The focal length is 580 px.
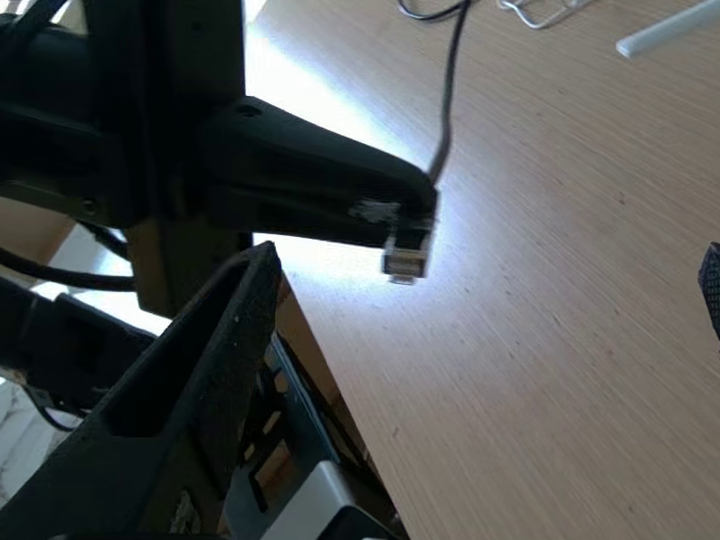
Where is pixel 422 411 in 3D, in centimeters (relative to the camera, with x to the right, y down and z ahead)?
(4.8, 10.7, 44.3)

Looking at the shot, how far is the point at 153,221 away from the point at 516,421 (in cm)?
27.2

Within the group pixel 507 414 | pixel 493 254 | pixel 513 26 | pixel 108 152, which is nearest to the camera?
pixel 108 152

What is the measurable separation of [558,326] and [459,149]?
0.703 ft

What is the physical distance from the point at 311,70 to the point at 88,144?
2.294ft

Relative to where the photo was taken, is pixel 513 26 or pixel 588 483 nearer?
pixel 588 483

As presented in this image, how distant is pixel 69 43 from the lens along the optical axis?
192 millimetres

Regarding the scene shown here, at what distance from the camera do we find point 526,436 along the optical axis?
0.365 metres

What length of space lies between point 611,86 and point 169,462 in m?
0.433

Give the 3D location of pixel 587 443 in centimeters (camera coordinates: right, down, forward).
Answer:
(13.4, 10.3, 33.1)

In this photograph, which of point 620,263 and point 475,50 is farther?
point 475,50

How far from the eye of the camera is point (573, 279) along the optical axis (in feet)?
1.252

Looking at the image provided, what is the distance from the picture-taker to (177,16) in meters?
0.174

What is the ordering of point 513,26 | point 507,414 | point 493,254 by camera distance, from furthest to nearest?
1. point 513,26
2. point 493,254
3. point 507,414

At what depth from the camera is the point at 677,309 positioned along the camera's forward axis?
317mm

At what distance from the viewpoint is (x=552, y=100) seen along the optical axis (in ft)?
1.507

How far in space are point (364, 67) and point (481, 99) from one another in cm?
23.6

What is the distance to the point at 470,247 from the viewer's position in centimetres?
47.1

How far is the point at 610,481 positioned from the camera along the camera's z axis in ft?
1.022

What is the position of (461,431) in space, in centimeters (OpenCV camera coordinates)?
(7.2, 11.3, 40.7)

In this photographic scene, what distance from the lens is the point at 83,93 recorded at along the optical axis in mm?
184

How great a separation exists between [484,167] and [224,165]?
34.4 cm

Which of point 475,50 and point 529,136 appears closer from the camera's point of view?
point 529,136
